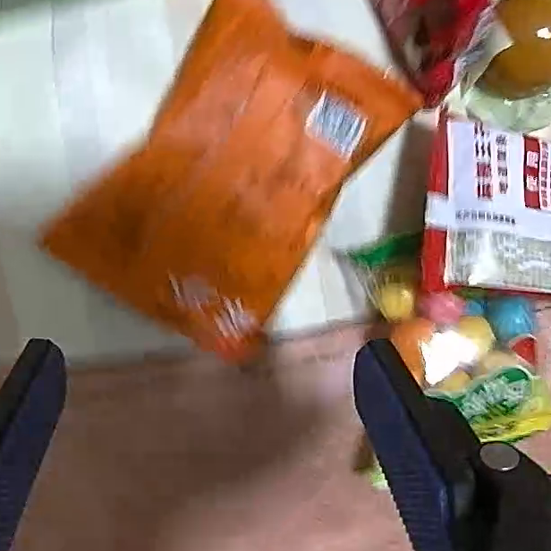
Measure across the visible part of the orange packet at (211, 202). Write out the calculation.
Actual size ≈ 11.5 cm
Opposite edges: (135, 308), (326, 43)
Size in pixels = √((326 − 135)² + (308 − 43)²) = 327 px
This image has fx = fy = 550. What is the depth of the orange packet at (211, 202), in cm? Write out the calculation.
Distance = focal length × actual size / size in pixels = 550 × 11.5 / 327 = 19.3 cm
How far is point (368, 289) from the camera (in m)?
0.19
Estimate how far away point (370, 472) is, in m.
0.20
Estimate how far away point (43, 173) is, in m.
0.20
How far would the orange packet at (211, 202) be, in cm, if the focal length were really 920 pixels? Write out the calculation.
Distance = focal length × actual size / size in pixels = 920 × 11.5 / 327 = 32.4 cm
